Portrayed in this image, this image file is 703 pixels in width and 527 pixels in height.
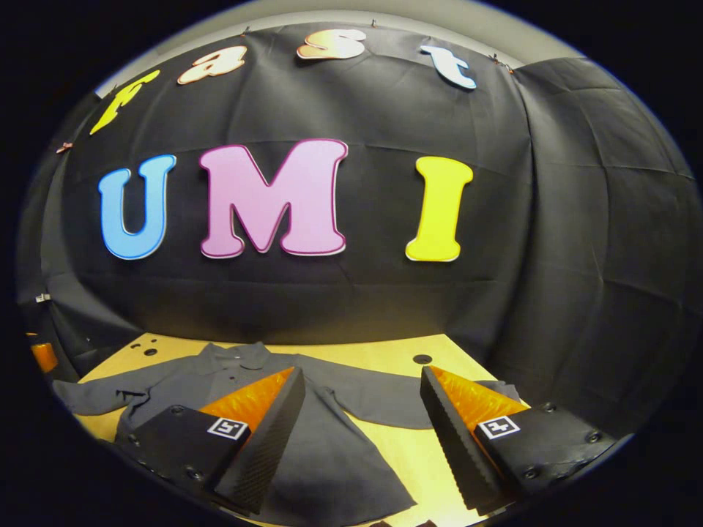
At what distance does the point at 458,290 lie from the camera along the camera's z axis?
0.643 meters

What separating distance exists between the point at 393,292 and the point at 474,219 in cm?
32.3

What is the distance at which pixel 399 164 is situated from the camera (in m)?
0.491

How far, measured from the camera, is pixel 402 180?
1.658ft

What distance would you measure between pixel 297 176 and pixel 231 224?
18.4 cm

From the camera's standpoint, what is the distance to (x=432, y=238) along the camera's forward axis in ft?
1.846

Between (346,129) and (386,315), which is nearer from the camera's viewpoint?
(346,129)

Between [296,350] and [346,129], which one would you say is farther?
[296,350]

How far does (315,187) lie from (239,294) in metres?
0.339

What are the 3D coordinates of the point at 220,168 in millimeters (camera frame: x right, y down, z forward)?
(-287, -235, 416)

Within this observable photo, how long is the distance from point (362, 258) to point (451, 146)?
0.403 meters

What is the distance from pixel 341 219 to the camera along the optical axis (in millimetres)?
507

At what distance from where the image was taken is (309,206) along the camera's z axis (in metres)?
0.475

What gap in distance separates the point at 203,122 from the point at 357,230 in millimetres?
499

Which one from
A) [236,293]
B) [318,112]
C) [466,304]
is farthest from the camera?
[466,304]

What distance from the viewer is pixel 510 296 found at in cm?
66.9

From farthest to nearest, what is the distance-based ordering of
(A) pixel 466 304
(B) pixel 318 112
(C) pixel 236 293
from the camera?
1. (A) pixel 466 304
2. (C) pixel 236 293
3. (B) pixel 318 112

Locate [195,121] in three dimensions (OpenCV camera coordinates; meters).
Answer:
(-0.383, -0.395, 0.374)

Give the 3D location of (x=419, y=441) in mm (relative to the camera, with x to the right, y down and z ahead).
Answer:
(107, 325, 261)

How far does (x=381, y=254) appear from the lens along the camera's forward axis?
1.818ft

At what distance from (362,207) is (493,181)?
1.327 ft

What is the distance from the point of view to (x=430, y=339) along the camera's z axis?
2.218 ft
